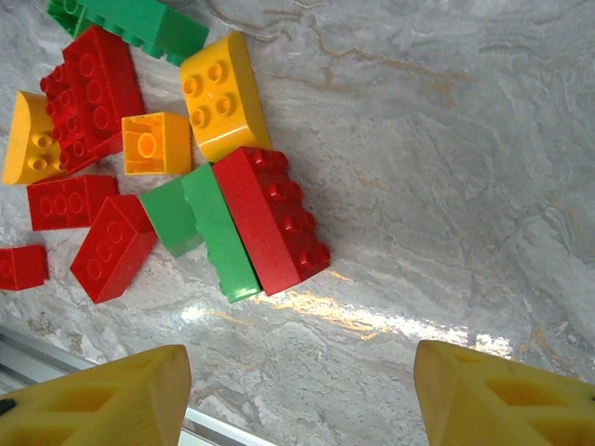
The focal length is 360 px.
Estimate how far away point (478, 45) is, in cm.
14.0
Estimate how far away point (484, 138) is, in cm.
14.2
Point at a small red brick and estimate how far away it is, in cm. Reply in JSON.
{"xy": [20, 268], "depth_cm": 26.6}
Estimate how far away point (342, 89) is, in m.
0.166
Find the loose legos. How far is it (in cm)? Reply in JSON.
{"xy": [271, 224], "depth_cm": 15.3}
